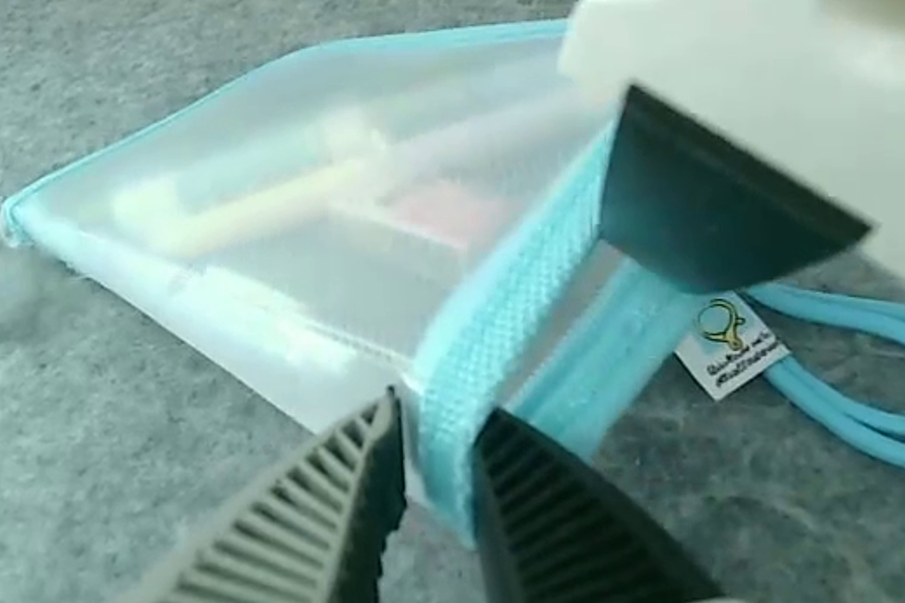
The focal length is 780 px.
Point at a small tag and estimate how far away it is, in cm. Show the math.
Position in the image: (732, 350)
Opposite edges: (691, 376), (759, 316)
Apparent size = sqrt((759 - 691)^2 + (376 - 316)^2) = 91 px
Actual size: about 2.6 cm
Distance from the camera = focal length * actual size / apparent size = 780 * 2.6 / 91 = 22.3 cm
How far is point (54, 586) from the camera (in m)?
0.195
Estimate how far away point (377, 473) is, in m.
0.108
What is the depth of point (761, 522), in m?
0.185
